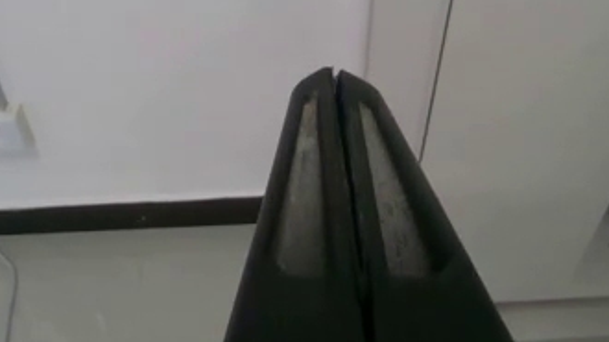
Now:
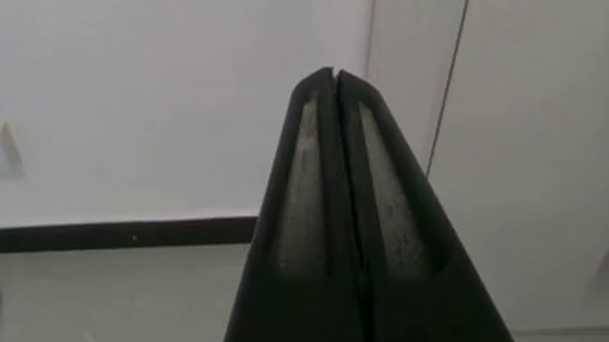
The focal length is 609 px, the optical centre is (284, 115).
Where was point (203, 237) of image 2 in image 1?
[211, 217]
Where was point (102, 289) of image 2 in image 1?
[114, 267]
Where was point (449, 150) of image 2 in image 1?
[444, 117]
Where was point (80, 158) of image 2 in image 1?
[92, 139]
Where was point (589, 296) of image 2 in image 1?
[585, 268]
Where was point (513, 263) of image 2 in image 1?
[510, 231]
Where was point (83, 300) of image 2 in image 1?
[96, 278]
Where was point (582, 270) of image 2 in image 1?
[576, 239]
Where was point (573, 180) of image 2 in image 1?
[564, 147]
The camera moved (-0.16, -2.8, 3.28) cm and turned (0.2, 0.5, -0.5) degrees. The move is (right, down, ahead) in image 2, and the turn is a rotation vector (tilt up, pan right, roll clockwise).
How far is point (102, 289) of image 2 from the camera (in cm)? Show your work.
Match in image 1: (114, 267)
Lens distortion: small
Corrected for the turn = (114, 267) rotated by (-0.2, -0.5, 0.5) degrees = (107, 268)
Parallax in y = 268 − 289 = -21 px
Pixels from centre = 268 − 115 = 153 px
Depth = (focal length × move down − pixels from centre × move ahead) / parallax = (609 × (-2.8) − 153 × 3.28) / (-21) = (-1705.2 − 501.84) / (-21) = -2207.04 / (-21) = 105.1 cm
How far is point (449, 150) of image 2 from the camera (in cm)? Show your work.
Match in image 1: (444, 117)
Lens distortion: small
Corrected for the turn = (444, 117) rotated by (-0.2, -0.5, 0.5) degrees = (438, 120)
Parallax in y = 120 − 150 = -30 px
Pixels from centre = 120 − 115 = 5 px
Depth = (focal length × move down − pixels from centre × move ahead) / parallax = (609 × (-2.8) − 5 × 3.28) / (-30) = (-1705.2 − 16.4) / (-30) = -1721.6 / (-30) = 57.4 cm
